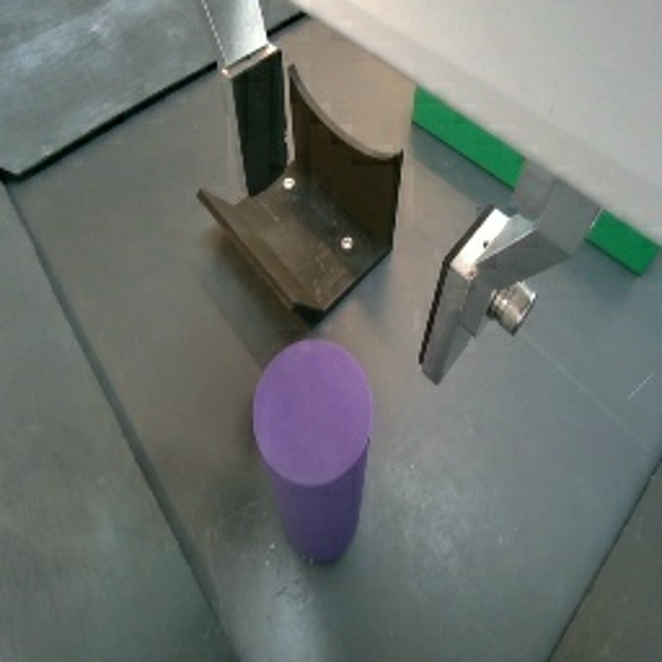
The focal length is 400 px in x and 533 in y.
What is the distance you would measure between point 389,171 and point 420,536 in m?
0.184

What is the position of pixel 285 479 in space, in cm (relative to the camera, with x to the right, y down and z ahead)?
(-1.5, 4.3, 15.7)

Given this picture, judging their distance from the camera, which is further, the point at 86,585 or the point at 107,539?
the point at 107,539

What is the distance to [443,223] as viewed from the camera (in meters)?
0.350

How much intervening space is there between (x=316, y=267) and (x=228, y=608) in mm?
190

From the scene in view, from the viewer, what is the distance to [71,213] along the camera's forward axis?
370 millimetres

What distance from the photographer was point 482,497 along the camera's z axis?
0.815 ft

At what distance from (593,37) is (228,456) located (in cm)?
24.9

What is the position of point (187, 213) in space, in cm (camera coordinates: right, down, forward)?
(-12.3, -8.0, 36.4)

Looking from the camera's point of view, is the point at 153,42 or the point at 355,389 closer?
the point at 355,389

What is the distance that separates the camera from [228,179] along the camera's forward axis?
0.383 m

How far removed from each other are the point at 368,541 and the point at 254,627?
7.3cm

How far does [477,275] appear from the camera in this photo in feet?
0.342

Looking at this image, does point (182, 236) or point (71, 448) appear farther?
point (182, 236)

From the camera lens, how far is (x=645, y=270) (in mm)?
320

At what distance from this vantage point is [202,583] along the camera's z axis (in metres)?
0.233

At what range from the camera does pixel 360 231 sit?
0.338 metres

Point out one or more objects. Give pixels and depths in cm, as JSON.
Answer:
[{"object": "dark fixture", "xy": [324, 197], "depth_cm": 35.6}]
